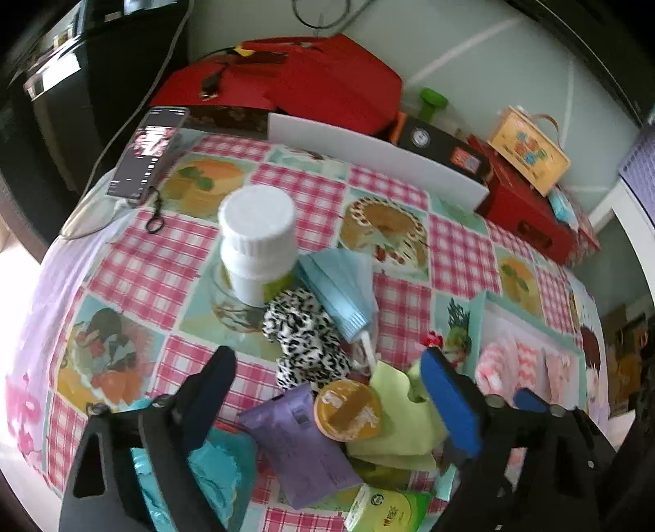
Q1. Depth of the cluttered checked tablecloth @ (172, 254) from the viewer? Reply in plain English.
A1. I'd say 0.227 m.

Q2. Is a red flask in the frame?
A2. no

Q3. How far is the round orange tin @ (348, 409) to the surface at (475, 205)? Reply in plain English.
A3. The distance is about 0.418 m.

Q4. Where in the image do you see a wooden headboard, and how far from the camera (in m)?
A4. I'd need a view that shows the wooden headboard, and this one doesn't.

Q5. What depth does the camera see the blue face mask at? Reply in plain English.
A5. 0.212 m.

